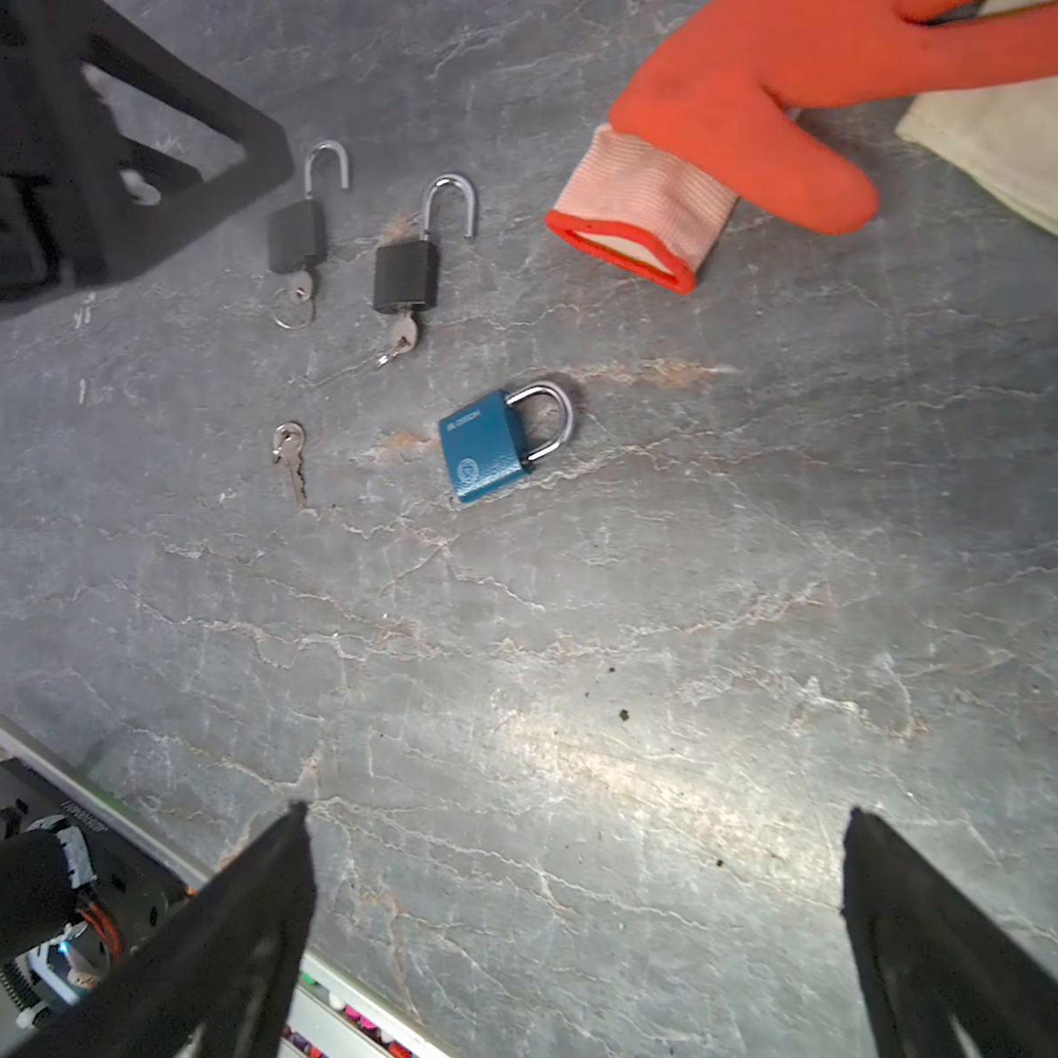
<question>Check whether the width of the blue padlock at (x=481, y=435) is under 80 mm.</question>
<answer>Yes.</answer>
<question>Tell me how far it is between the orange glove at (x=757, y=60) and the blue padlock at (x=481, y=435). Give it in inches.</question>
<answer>Around 6.4 in.</answer>
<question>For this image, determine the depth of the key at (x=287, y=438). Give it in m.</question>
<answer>Around 0.323 m.</answer>
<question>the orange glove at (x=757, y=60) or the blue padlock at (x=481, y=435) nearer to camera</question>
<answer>The orange glove.</answer>
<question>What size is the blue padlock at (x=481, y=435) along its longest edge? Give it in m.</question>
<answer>Around 0.060 m.</answer>
